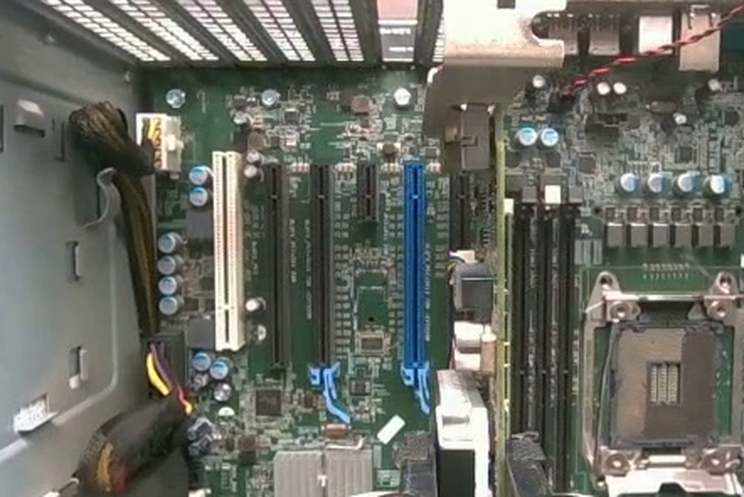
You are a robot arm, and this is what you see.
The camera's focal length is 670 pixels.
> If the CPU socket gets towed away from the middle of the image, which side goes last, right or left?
Left.
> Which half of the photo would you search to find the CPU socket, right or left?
Right.
